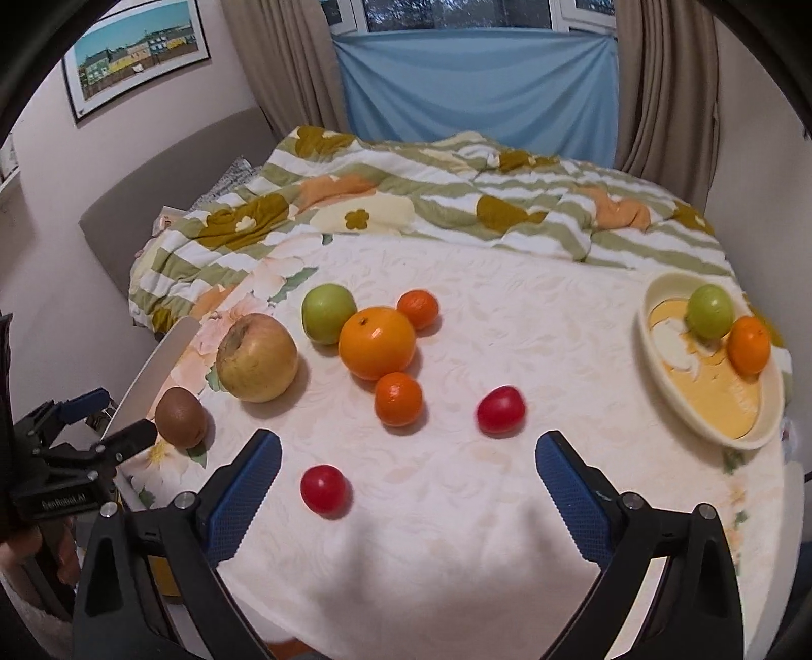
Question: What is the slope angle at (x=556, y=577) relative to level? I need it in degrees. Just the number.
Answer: 0

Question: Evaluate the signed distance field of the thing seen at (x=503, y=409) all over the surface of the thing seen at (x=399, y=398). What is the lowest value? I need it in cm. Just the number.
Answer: 3.7

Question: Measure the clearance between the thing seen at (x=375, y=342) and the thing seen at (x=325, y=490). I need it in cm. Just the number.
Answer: 6.7

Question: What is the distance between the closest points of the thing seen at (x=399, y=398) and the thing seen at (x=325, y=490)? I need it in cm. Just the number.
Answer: 4.5

